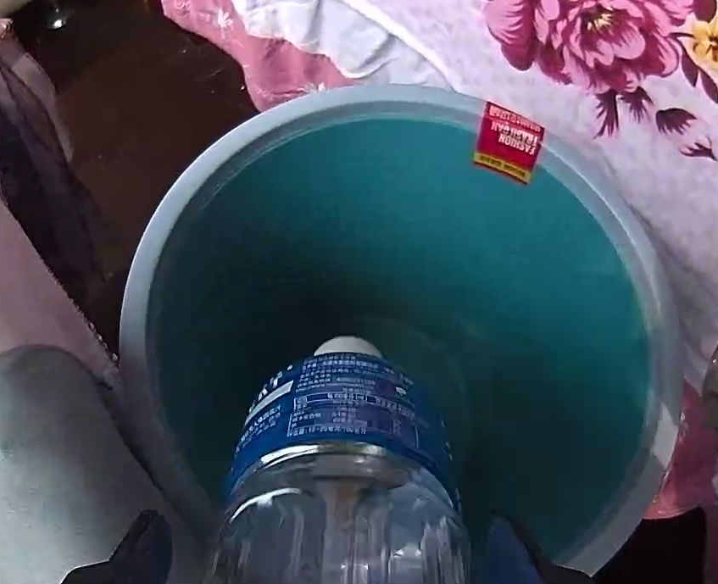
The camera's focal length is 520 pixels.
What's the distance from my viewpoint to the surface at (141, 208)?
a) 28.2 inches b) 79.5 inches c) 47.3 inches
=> a
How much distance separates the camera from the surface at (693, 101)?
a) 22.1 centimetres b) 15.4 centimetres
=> a
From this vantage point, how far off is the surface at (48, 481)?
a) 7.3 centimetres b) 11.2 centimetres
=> b
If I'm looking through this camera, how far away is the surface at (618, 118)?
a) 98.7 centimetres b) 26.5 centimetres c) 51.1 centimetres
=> b
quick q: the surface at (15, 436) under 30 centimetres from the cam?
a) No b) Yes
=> b
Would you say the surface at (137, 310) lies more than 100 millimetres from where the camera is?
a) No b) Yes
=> b
